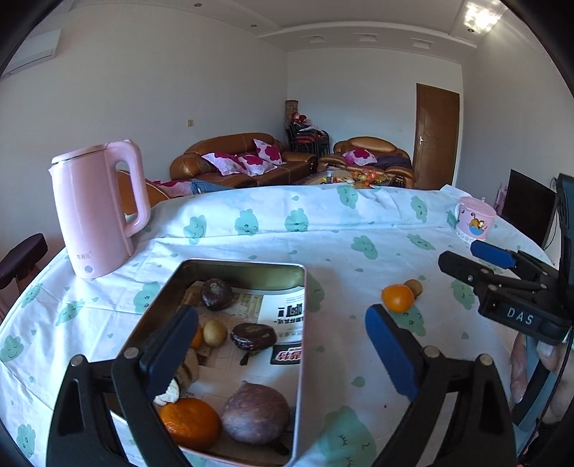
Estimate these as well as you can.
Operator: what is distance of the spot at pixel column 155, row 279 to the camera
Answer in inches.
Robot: about 11.1 inches
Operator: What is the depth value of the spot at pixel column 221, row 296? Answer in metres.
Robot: about 0.233 metres
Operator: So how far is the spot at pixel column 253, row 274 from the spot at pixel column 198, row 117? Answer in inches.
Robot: about 111.3 inches
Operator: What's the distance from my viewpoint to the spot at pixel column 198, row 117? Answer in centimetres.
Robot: about 230.5 centimetres
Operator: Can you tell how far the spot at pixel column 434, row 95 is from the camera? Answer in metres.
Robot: about 2.536 metres
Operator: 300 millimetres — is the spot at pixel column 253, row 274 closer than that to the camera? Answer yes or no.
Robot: yes
